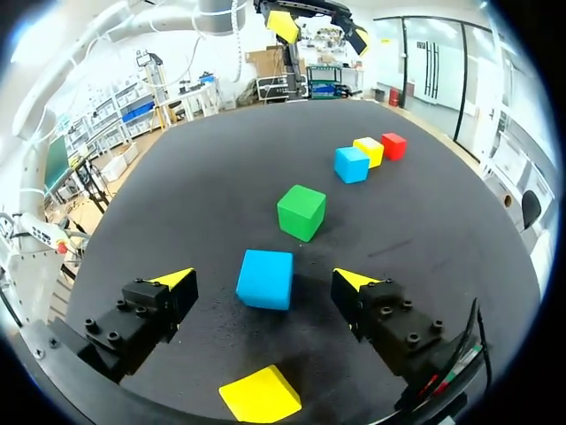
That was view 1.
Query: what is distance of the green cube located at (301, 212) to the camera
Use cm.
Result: about 13.7 cm
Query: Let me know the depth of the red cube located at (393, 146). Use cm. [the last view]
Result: about 21.2 cm
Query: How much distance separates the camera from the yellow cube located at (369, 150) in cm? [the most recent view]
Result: about 20.0 cm
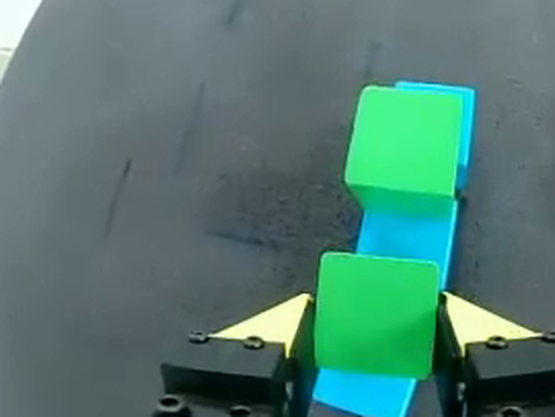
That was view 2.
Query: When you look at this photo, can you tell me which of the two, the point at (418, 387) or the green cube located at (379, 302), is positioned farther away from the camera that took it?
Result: the point at (418, 387)
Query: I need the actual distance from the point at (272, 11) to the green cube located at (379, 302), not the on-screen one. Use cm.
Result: about 17.4 cm
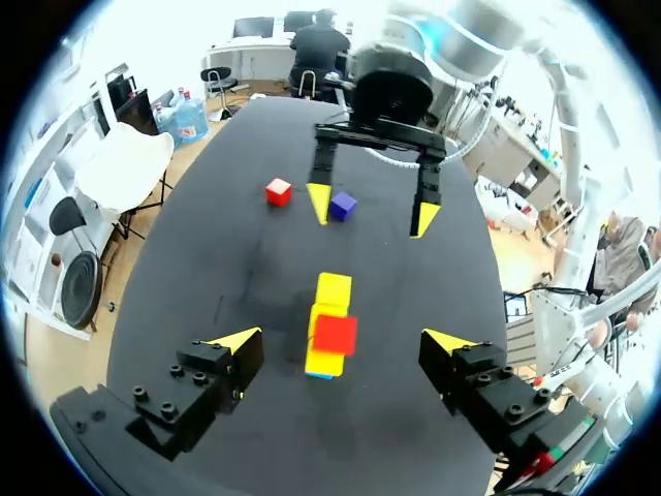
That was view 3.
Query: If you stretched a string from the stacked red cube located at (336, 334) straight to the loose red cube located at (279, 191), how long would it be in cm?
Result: about 24.5 cm
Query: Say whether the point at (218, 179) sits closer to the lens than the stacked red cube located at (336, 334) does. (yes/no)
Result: no
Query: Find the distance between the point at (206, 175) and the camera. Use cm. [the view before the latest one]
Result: about 20.3 cm
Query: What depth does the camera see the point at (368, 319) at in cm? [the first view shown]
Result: about 5.7 cm
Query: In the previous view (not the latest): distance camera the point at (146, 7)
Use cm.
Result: about 25.5 cm
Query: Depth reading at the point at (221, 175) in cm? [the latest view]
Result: about 35.5 cm
